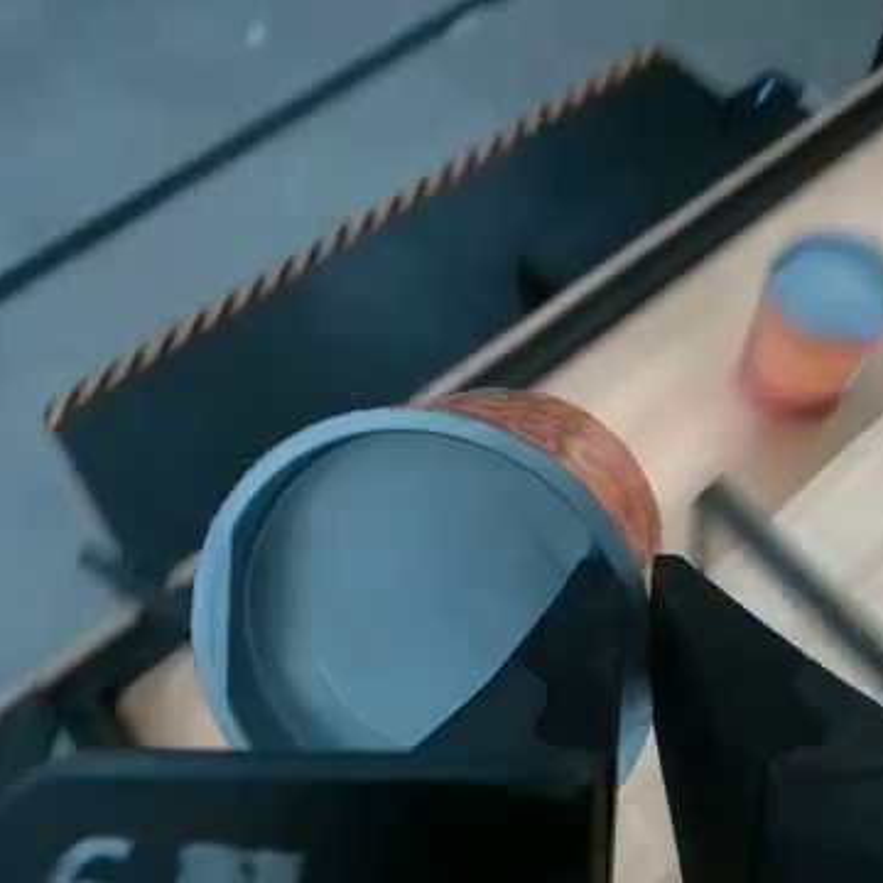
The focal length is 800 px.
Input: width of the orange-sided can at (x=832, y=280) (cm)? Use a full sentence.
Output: The width across the orange-sided can at (x=832, y=280) works out to 5.6 cm.
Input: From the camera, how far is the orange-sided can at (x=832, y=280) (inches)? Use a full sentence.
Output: The orange-sided can at (x=832, y=280) is at a depth of 15.1 in.
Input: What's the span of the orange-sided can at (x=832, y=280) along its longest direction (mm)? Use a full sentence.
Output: Taking its longest dimension, the orange-sided can at (x=832, y=280) measures about 96 mm.
